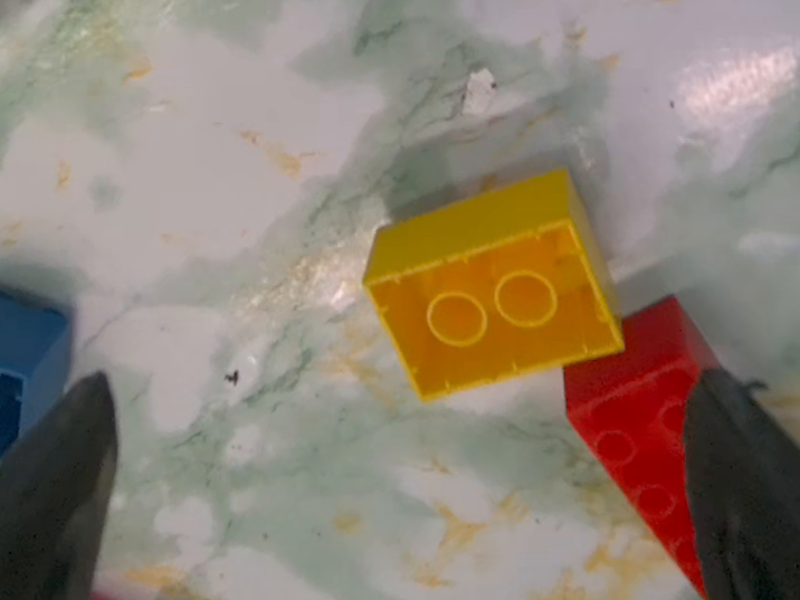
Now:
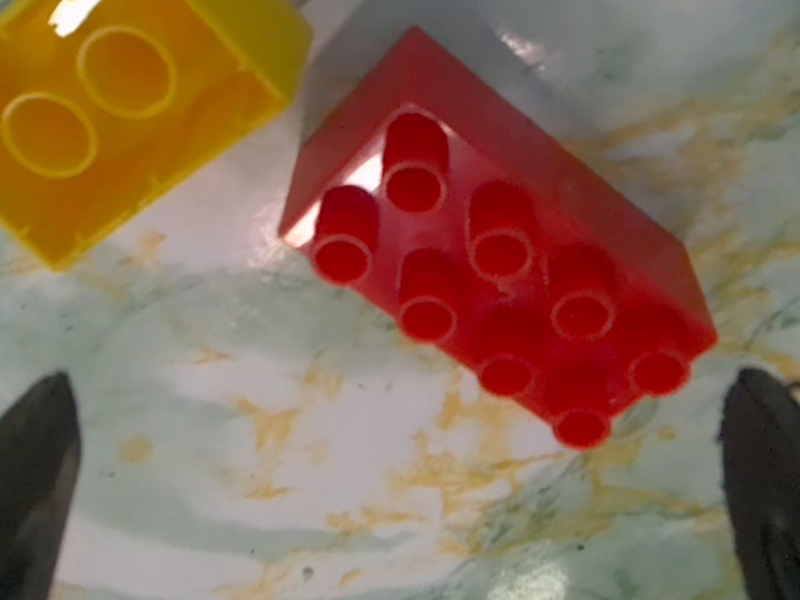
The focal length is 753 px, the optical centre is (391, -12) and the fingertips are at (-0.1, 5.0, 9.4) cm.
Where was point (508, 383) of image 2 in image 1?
[685, 558]
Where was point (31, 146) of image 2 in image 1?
[440, 321]
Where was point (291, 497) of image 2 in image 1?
[448, 590]
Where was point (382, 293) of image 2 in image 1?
[631, 475]
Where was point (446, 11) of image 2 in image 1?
[695, 293]
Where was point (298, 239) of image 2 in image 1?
[576, 419]
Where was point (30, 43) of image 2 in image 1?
[474, 265]
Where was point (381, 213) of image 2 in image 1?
[651, 426]
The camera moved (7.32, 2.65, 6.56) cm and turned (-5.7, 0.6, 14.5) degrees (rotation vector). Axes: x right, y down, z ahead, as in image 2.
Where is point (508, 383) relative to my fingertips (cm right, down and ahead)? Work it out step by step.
Same point in image 1: (685, 558)
Lens distortion: small
Corrected for the turn = (685, 558) rotated by (5.7, -0.6, -14.5) degrees = (774, 364)
Parallax in x = 774 − 508 = 266 px
Pixels from centre = 774 − 391 = 383 px
Depth = (focal length × move right − pixels from centre × move ahead) ÷ parallax = (753 × 7.32 − 383 × 6.56) ÷ 266 = (5511.96 − 2512.48) ÷ 266 = 2999.48 ÷ 266 = 11.3 cm
Right of the camera ≈ 1.7 cm
Down from the camera ≈ 5.6 cm
Offset = (right, down, depth) − fingertips = (1.7, 5.6, 11.3) − (-0.1, 5.0, 9.4) = (1.8, 0.6, 1.9) cm
Between the fingers? maybe
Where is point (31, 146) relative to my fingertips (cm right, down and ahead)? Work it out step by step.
Same point in image 1: (440, 321)
Lens distortion: small
Corrected for the turn = (440, 321) rotated by (5.7, -0.6, -14.5) degrees = (500, 215)
Parallax in x = 500 − 31 = 469 px
Pixels from centre = 500 − 391 = 109 px
Depth = (focal length × move right − pixels from centre × move ahead) ÷ parallax = (753 × 7.32 − 109 × 6.56) ÷ 469 = (5511.96 − 715.04) ÷ 469 = 4796.92 ÷ 469 = 10.2 cm
Right of the camera = (x − centre x) × depth ÷ focal length = (31 − 391) × 10.2 ÷ 753 = -4.9 cm
Down from the camera = (y − centre y) × depth ÷ focal length = (146 − (-12)) × 10.2 ÷ 753 = 2.1 cm
Offset = (right, down, depth) − fingertips = (-4.9, 2.1, 10.2) − (-0.1, 5.0, 9.4) = (-4.8, -2.9, 0.8) cm
Between the fingers? no
